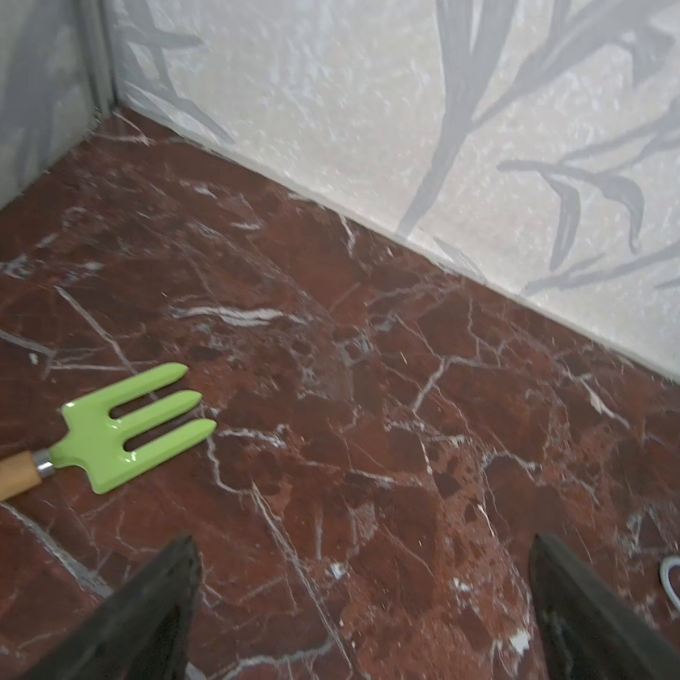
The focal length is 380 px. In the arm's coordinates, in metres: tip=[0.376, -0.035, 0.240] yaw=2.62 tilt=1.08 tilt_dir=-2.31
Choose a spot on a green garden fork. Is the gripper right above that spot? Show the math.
Green garden fork: at (115, 436)
Spot straight below the gripper: (244, 583)
Gap right in the picture: about -0.108 m
Gap up in the picture: about 0.086 m
Picture right, in the arm's axes = (cos(yaw), sin(yaw)) = (cos(2.62), sin(2.62)) = (-0.867, 0.498)
Picture up, in the arm's axes = (-sin(yaw), cos(yaw)) = (-0.498, -0.867)
Move = gap right * picture right + gap up * picture up = -0.108 * (-0.867, 0.498) + 0.086 * (-0.498, -0.867) = (0.051, -0.128) m
New position = tip + move = (0.376, -0.035) + (0.051, -0.128) = (0.427, -0.163) m
Distance to move = sqrt(0.051^2 + (-0.128)^2) = 0.138 m
Lined up (within 0.02 m)? 0.138 >= 0.02, so no
